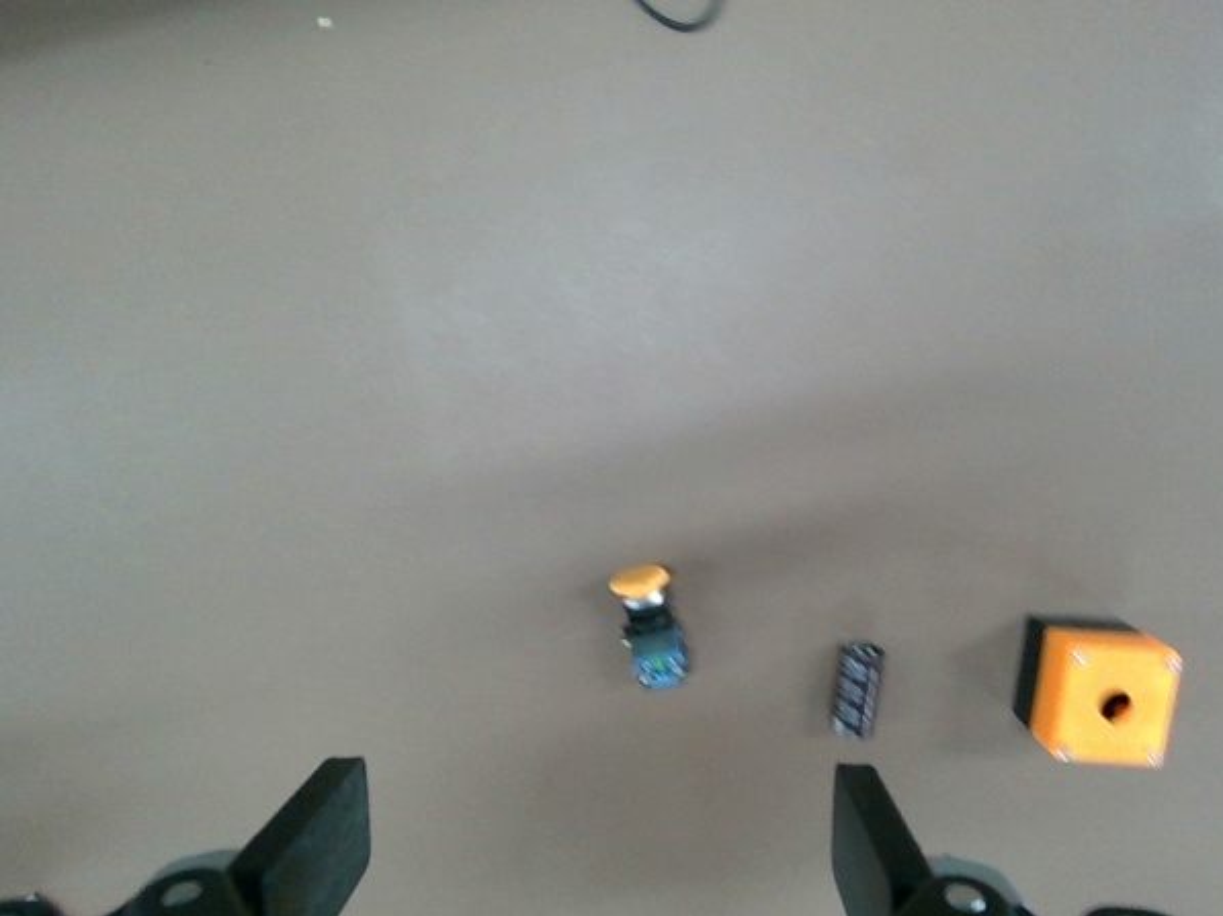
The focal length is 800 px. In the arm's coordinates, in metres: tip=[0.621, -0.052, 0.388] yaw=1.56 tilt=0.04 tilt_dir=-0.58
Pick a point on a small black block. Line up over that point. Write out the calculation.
Small black block: at (861, 689)
Going straight down, the gripper lands at: (650, 499)
Gap right in the image ≈ 0.142 m
Gap up in the image ≈ -0.129 m
Image right, in the arm's axes = (cos(yaw), sin(yaw)) = (cos(1.56), sin(1.56)) = (0.011, 1.000)
Image up, in the arm's axes = (-sin(yaw), cos(yaw)) = (-1.000, 0.011)
Move = gap right * image right + gap up * image up = 0.142 * (0.011, 1.000) + (-0.129) * (-1.000, 0.011) = (0.131, 0.141) m
Target = tip + move = (0.621, -0.052) + (0.131, 0.141) = (0.752, 0.089) m
Length of the move = sqrt(0.131^2 + 0.141^2) = 0.192 m
Lined up already (within 0.02 m)? 0.192 >= 0.02, so no
